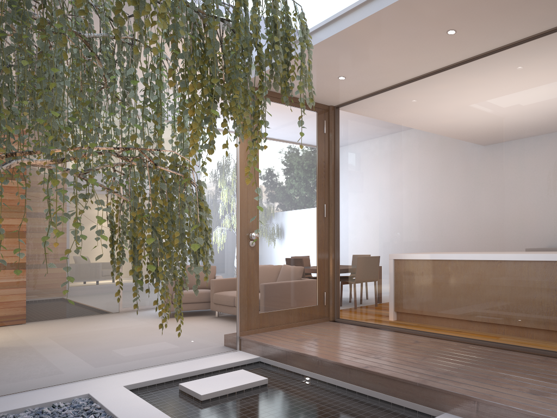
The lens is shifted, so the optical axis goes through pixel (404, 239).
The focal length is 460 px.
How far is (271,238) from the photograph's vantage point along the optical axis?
4704mm

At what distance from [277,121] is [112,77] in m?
3.14

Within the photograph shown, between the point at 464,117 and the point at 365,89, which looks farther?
the point at 365,89

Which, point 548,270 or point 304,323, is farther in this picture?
point 304,323

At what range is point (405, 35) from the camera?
3.50 meters

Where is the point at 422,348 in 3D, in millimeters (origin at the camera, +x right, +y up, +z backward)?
(141, -892, -3758)

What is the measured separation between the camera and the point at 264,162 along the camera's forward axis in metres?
4.65

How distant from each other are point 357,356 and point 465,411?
1193 mm

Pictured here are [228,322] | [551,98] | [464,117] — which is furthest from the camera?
[228,322]

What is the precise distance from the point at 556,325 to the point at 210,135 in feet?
9.27

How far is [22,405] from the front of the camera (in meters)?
2.99

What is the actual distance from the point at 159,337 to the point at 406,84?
3.19 m

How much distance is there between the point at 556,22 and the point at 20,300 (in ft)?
14.2

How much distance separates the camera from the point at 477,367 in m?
3.15

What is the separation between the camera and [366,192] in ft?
16.0

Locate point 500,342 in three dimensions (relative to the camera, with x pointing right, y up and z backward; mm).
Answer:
(783, -837, -3753)

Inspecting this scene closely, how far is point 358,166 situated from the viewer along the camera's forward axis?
4978 millimetres

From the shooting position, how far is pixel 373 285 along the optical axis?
4.80m

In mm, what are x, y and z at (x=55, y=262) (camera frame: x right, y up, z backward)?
(-2612, -164, -3398)

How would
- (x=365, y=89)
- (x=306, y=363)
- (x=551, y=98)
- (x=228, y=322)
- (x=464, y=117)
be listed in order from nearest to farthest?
(x=551, y=98), (x=306, y=363), (x=464, y=117), (x=228, y=322), (x=365, y=89)

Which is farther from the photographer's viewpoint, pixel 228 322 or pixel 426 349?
pixel 228 322

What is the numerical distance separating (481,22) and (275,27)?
2.27m

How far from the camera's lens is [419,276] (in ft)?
14.3
